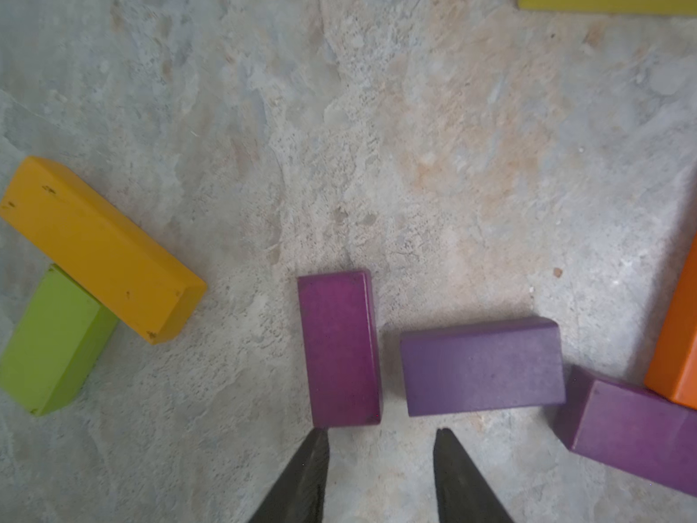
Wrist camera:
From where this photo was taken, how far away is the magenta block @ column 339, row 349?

12 cm

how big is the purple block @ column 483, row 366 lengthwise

6 cm

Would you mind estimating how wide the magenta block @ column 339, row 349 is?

3 cm

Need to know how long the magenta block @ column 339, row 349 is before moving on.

6 cm

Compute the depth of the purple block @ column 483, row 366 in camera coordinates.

11 cm

